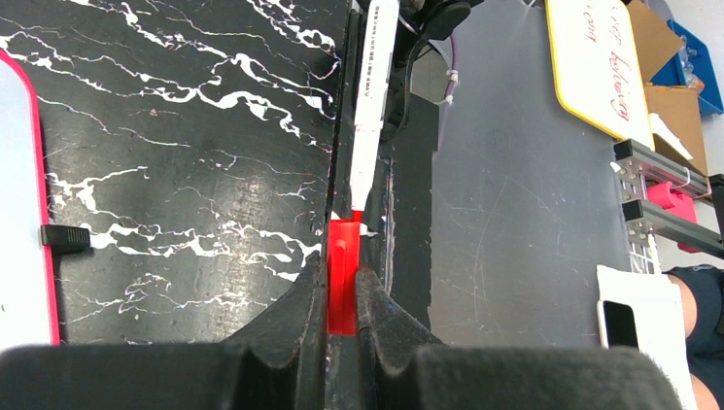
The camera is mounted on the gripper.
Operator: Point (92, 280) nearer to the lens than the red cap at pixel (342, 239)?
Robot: no
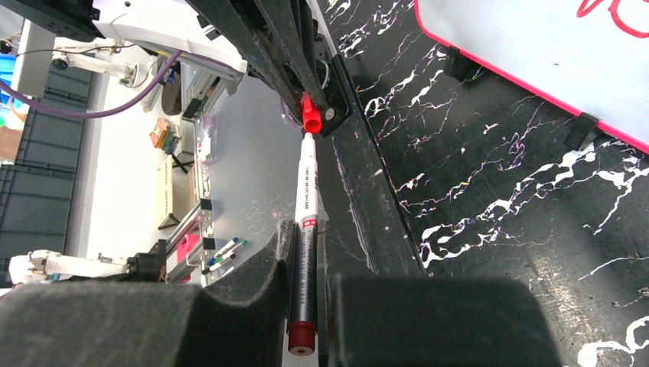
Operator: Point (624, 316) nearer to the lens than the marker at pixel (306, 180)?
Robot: no
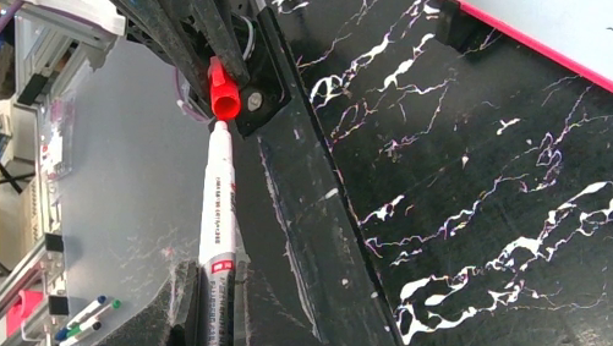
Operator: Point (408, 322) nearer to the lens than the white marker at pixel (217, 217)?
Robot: no
